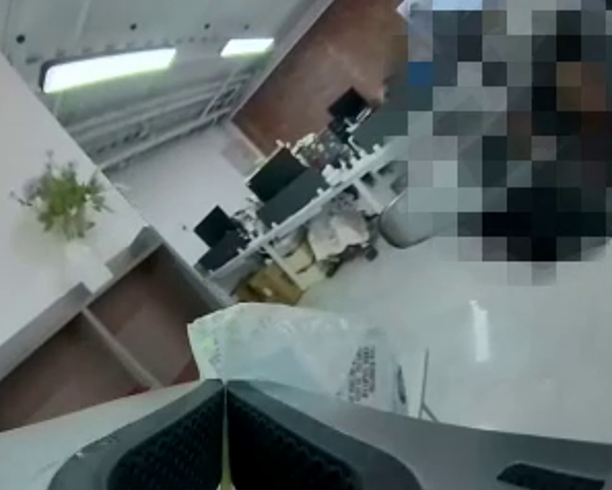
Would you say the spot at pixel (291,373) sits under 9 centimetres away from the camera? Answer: no
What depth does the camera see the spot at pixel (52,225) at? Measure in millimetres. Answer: It's 539 millimetres away.
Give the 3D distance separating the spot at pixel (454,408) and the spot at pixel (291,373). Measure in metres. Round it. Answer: My estimate is 1.65 metres.
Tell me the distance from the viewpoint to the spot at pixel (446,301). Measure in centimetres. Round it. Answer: It's roughly 201 centimetres from the lens.
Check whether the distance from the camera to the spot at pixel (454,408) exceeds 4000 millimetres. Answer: no
